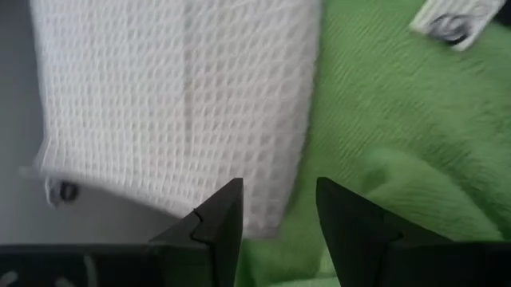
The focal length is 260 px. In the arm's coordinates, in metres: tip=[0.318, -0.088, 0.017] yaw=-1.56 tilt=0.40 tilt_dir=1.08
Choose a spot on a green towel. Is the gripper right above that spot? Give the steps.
Green towel: at (383, 119)
Where the gripper would land: (289, 182)
Offset right in the picture ≈ 0.038 m
Offset up in the picture ≈ 0.030 m
Picture right, in the arm's axes = (cos(yaw), sin(yaw)) = (cos(-1.56), sin(-1.56)) = (0.011, -1.000)
Picture up, in the arm's axes = (-sin(yaw), cos(yaw)) = (1.000, 0.011)
Move = offset right × picture right + offset up × picture up = 0.038 × (0.011, -1.000) + 0.030 × (1.000, 0.011) = (0.030, -0.038) m
Target = tip + move = (0.318, -0.088) + (0.030, -0.038) = (0.348, -0.126) m
Distance to move = √(0.030² + (-0.038)²) = 0.048 m
Lined up (within 0.02 m)? 0.048 ≥ 0.02, so no
